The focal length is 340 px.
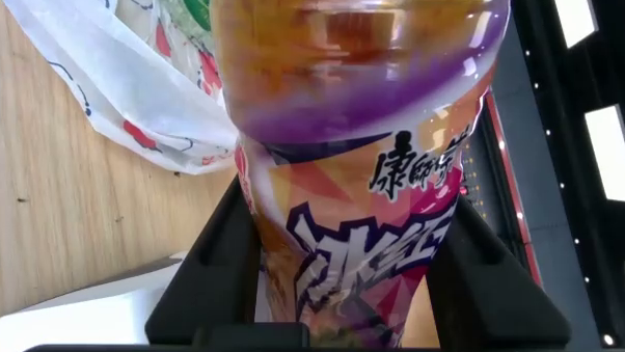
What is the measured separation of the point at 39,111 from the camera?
0.515ft

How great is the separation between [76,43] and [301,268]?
0.145m

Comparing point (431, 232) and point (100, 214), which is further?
point (100, 214)

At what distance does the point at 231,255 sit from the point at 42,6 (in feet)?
0.441

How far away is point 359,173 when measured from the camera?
0.219 feet

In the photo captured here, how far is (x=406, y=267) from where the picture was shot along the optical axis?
85 millimetres

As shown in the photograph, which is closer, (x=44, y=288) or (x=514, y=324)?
(x=514, y=324)

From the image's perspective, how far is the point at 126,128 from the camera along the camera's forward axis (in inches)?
7.25

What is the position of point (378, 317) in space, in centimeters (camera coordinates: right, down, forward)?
(1.8, 3.8, 9.3)

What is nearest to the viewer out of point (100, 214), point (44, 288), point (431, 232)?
point (431, 232)

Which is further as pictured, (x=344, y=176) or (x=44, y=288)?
(x=44, y=288)

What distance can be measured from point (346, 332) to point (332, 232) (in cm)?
3.7

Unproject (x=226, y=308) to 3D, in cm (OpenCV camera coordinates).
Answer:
(-1.8, 2.7, 7.1)

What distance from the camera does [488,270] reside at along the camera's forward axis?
3.04 inches

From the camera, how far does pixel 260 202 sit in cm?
8.0

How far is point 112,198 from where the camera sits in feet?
0.600

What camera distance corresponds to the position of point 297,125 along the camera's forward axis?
6.3 centimetres

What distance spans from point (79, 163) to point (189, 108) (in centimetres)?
6.6

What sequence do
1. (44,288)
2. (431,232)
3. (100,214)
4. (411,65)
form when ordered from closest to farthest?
(411,65), (431,232), (44,288), (100,214)

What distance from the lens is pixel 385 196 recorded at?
0.070 meters

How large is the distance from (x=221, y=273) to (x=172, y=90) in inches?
5.83

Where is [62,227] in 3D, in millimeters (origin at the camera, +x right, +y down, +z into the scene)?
(-112, 23, 153)

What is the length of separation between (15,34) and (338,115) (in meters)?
0.176
